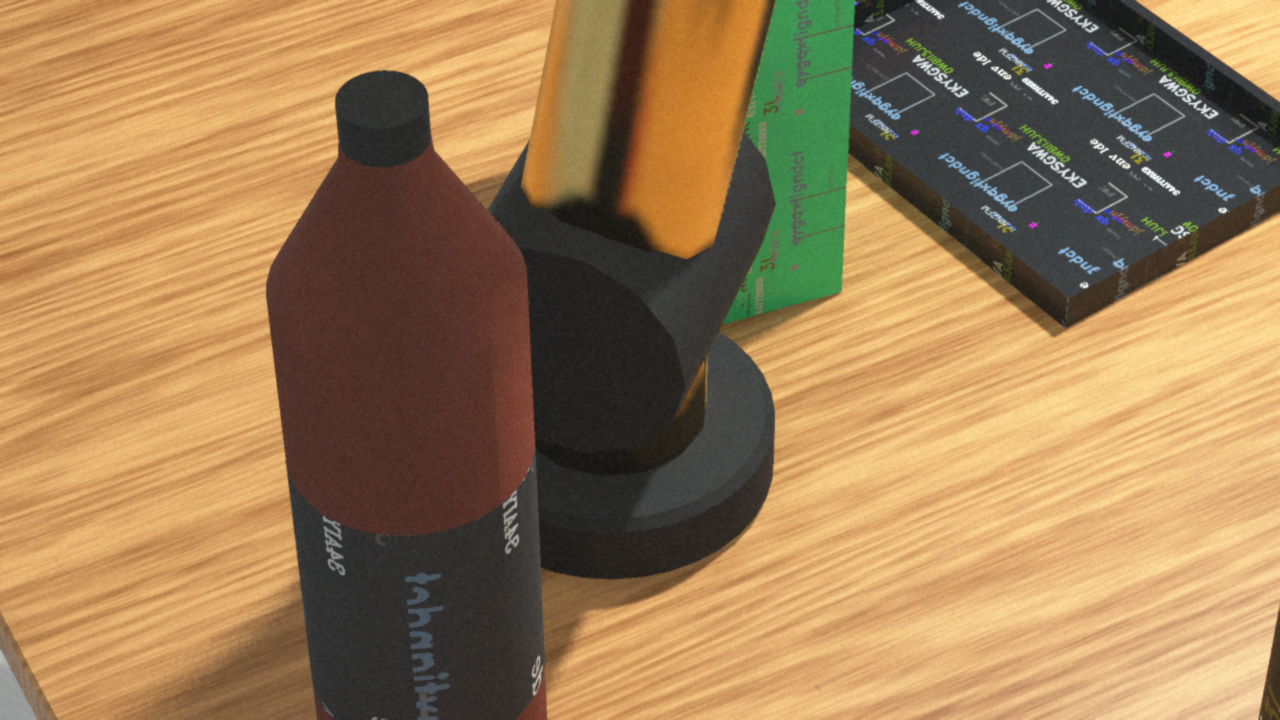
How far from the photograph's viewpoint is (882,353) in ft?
4.589

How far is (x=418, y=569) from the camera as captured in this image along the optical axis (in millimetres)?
1120

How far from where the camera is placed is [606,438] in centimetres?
125.6

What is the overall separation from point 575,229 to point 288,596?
0.675 feet

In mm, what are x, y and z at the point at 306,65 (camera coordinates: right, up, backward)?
(-160, 141, -1550)

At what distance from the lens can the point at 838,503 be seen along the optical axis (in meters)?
1.333

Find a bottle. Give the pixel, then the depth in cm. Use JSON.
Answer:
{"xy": [409, 429], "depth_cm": 107.3}

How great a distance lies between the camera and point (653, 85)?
1.151 meters

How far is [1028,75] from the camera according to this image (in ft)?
5.031

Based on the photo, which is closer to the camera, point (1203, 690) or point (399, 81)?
point (399, 81)

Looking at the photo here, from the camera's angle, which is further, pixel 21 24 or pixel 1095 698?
pixel 21 24

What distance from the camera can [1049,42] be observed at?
5.091ft

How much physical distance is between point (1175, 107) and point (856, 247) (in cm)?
18.0

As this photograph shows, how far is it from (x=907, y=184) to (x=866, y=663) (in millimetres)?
282

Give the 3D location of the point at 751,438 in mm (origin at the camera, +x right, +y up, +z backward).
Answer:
(45, -32, -1312)

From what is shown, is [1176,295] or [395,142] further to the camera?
[1176,295]

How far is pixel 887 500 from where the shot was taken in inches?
52.52

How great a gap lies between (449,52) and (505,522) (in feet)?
1.567
